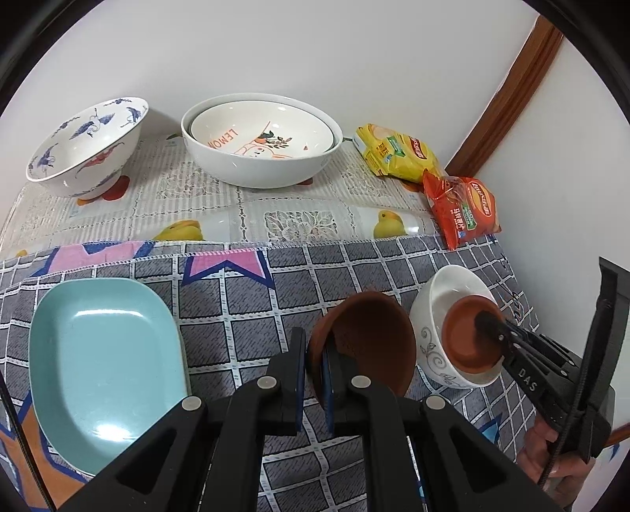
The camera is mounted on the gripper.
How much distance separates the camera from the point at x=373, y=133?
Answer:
Roughly 339 mm.
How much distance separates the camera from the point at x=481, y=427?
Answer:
Roughly 185 mm.
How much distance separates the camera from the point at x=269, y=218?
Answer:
Roughly 241 mm.
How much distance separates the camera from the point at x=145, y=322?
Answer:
Roughly 141 mm.
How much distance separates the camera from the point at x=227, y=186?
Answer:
Roughly 261 mm.
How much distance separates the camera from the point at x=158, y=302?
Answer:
Roughly 133 mm.
